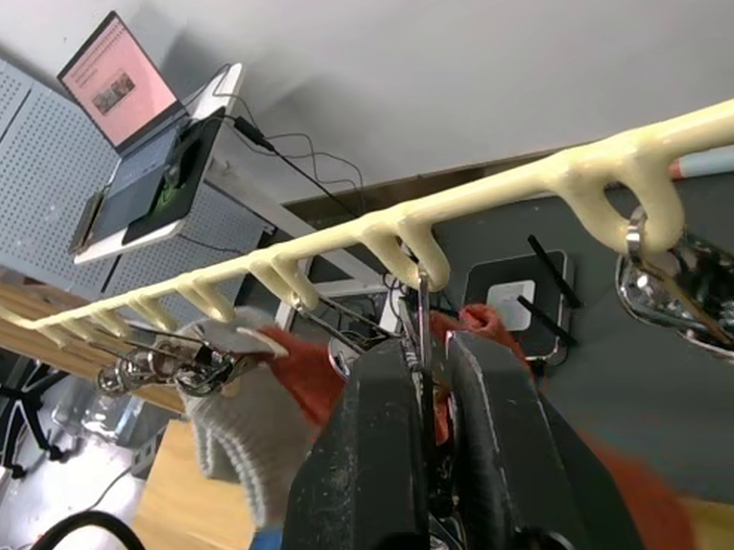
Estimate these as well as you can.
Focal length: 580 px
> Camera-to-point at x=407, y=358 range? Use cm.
8.9
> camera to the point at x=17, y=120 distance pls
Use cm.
152.7
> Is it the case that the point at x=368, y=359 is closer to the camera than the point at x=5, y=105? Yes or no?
Yes.
